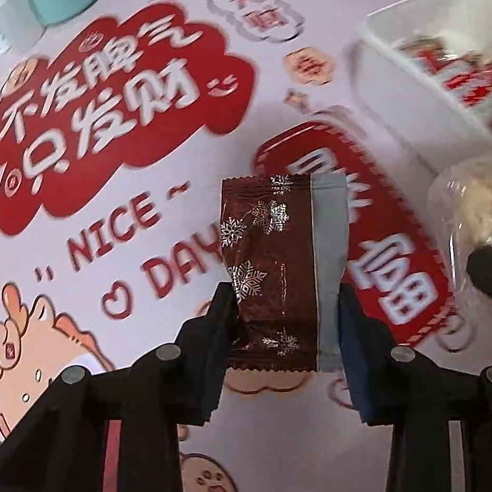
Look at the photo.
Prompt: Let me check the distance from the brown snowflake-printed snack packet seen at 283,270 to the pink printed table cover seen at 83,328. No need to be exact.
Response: My estimate is 20 centimeters.

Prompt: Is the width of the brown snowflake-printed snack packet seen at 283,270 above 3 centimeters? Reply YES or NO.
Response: YES

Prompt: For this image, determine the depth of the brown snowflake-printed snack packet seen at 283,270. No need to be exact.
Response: It's about 11 centimeters away.

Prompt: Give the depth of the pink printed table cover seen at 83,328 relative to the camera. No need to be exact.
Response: The depth is 22 centimeters.

